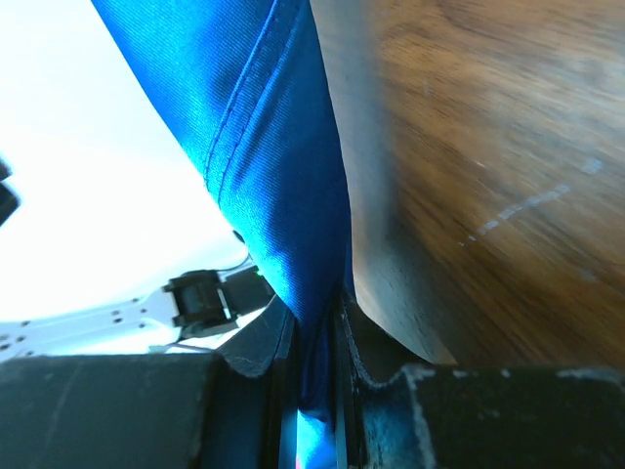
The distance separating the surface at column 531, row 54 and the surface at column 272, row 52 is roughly 5.4 centimeters.
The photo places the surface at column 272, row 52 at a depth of 8.8 centimeters.
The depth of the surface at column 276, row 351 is 8.5 centimeters.
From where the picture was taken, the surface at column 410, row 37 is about 8.8 centimeters away.
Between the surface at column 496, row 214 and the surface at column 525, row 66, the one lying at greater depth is the surface at column 496, row 214.
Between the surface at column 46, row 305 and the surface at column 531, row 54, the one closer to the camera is the surface at column 531, row 54.
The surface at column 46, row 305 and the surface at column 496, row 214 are 86.0 centimeters apart.
